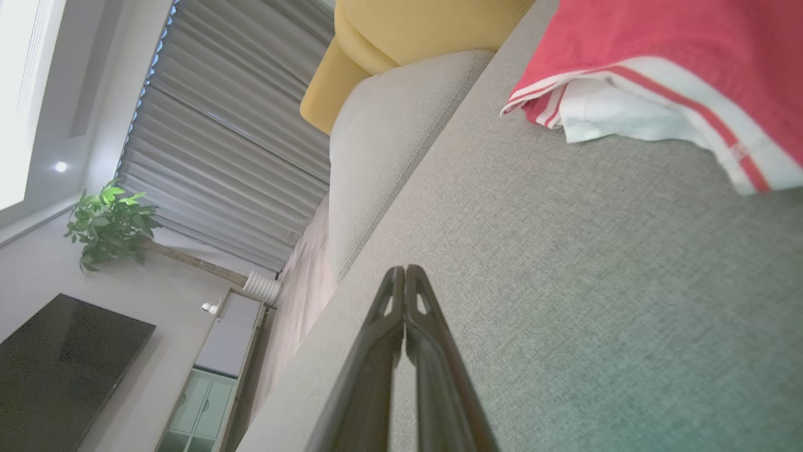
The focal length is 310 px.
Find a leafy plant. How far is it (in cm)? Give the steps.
Location: (110, 230)
Edges: (91, 270), (127, 194)
Size in the image = √((127 − 91)² + (270 − 194)²) = 84 px
Actual size ≈ 76.6 cm
Distance from the camera = focal length × actual size / size in the image = 310 × 76.6 / 84 = 282.7 cm
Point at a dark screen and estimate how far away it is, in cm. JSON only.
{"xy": [63, 370], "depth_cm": 189.6}
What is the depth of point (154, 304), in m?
2.74
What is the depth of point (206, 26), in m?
2.80
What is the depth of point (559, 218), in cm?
16.6
